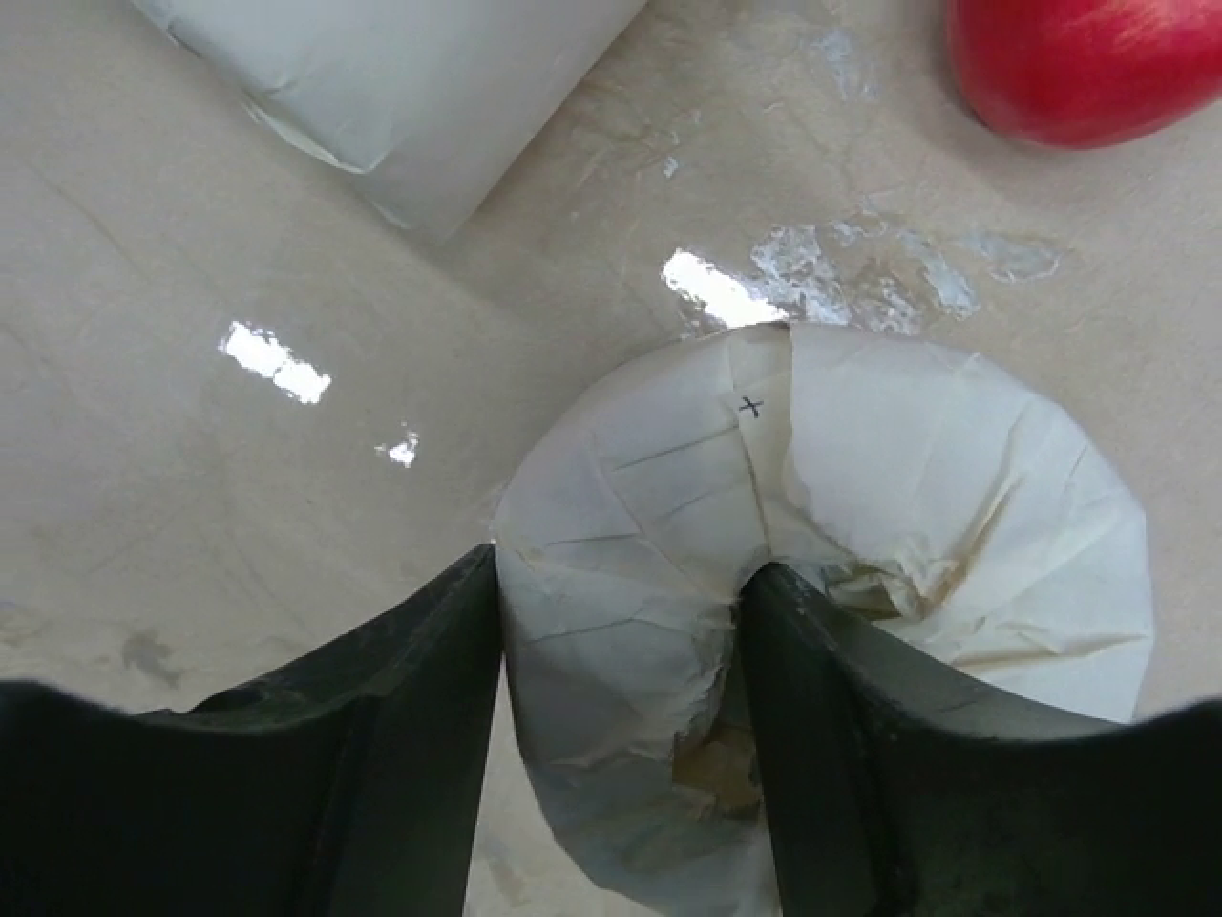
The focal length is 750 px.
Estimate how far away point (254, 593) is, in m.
0.243
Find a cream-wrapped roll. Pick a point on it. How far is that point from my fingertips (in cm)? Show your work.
Where the fingertips would meet: at (619, 560), depth ≈ 14.9 cm
Cream-wrapped roll: at (888, 467), depth ≈ 11.6 cm
Ahead = object depth − fingertip depth = 11.6 − 14.9 = -3.3 cm
Right of the fingertips ≈ 4.2 cm
Down from the fingertips ≈ -1.8 cm
Total distance = √(ahead² + right² + down²) = √((-3.3)² + 4.2² + (-1.8)²) = 5.6 cm
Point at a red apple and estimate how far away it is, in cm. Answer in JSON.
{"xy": [1079, 75], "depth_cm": 16.6}
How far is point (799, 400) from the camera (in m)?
0.115
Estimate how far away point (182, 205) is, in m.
0.222
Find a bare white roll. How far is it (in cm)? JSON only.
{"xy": [422, 96], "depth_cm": 14.2}
